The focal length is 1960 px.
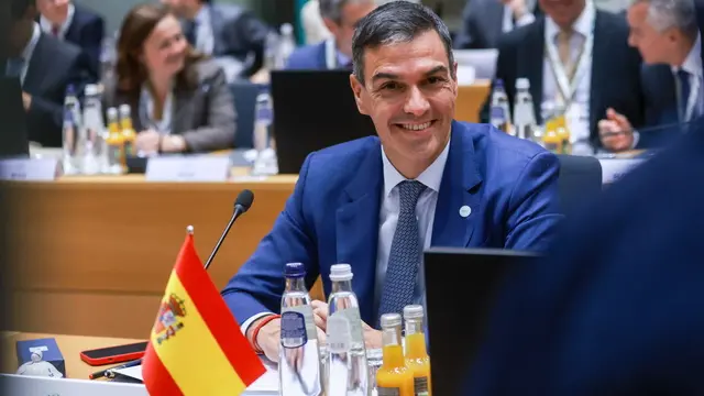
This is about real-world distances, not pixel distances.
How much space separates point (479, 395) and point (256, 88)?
28.5 ft

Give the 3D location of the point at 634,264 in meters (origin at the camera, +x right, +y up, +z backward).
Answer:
(0.11, -0.03, -0.80)

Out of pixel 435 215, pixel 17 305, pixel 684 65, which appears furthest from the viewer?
pixel 684 65

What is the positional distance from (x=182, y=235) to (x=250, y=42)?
7.66 m

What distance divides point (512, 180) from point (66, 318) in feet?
10.5

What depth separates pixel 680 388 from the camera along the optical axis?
78 cm

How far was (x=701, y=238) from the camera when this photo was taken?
2.62 ft

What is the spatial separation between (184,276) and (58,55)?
311 inches

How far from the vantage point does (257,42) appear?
1441cm

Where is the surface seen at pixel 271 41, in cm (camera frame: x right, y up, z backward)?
(-57, 110, -1381)

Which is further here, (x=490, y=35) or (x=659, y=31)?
(x=490, y=35)

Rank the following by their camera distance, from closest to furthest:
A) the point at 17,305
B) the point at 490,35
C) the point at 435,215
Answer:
1. the point at 17,305
2. the point at 435,215
3. the point at 490,35

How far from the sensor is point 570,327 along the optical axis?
0.81m

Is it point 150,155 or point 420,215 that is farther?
point 150,155

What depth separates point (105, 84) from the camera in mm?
9477

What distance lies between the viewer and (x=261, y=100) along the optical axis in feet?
26.5

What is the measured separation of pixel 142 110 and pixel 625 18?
2228 millimetres

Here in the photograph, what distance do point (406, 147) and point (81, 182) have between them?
293 centimetres

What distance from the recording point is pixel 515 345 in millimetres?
860

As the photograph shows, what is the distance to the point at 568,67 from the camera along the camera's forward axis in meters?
8.80

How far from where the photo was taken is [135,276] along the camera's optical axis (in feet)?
23.2

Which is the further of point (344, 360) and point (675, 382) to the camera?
point (344, 360)

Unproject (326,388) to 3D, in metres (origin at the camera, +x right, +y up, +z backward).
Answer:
(-0.04, -0.32, -3.30)
